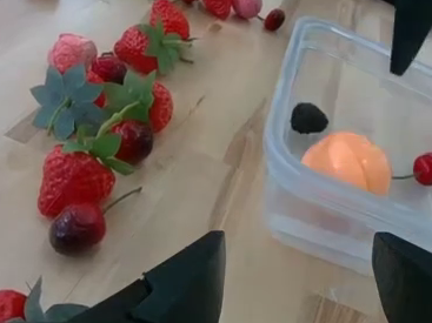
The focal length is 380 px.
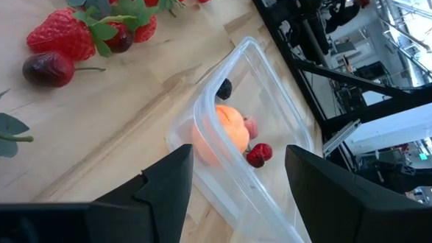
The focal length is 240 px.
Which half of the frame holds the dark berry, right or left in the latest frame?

left

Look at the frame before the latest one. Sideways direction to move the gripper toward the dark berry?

right

